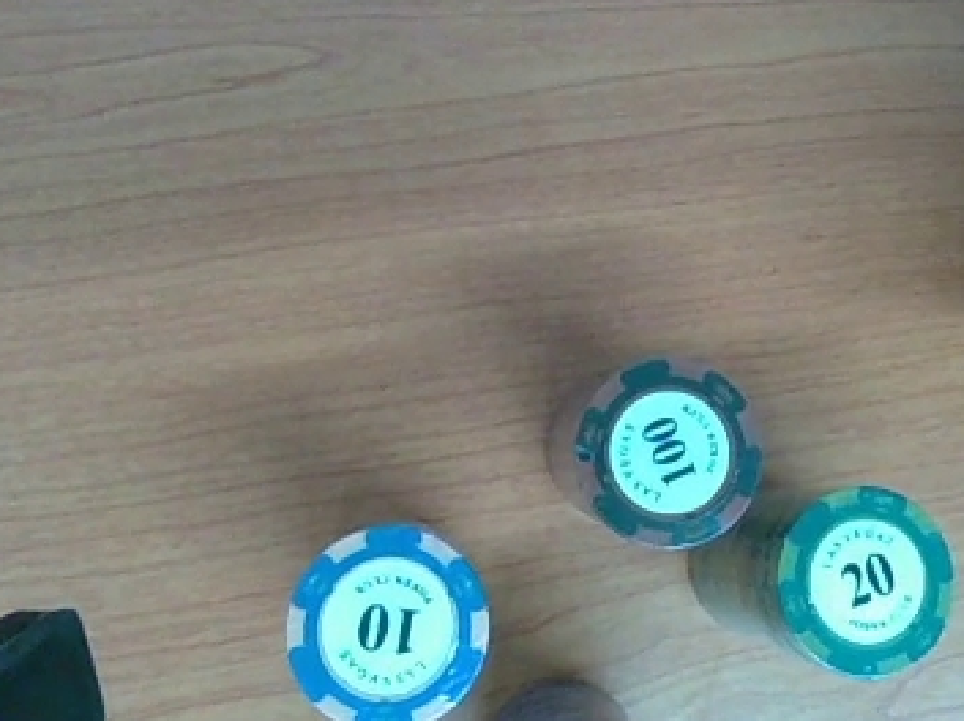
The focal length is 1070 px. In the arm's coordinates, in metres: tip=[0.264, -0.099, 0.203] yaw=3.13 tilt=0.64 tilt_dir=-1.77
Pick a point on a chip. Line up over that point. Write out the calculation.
Chip: pixel (389, 613)
Spot straight below the gripper: (484, 560)
Error right in the picture ≈ -0.022 m
Error up in the picture ≈ -0.006 m
Picture right, in the arm's axes = (cos(yaw), sin(yaw)) = (cos(3.13), sin(3.13)) = (-1.000, 0.012)
Picture up, in the arm's axes = (-sin(yaw), cos(yaw)) = (-0.012, -1.000)
Move = error right × picture right + error up × picture up = -0.022 × (-1.000, 0.012) + (-0.006) × (-0.012, -1.000) = (0.022, 0.006) m
Target = tip + move = (0.264, -0.099) + (0.022, 0.006) = (0.286, -0.093) m
Distance to move = √(0.022² + 0.006²) = 0.023 m
Already lined up (within 0.02 m)? 0.023 ≥ 0.02, so no
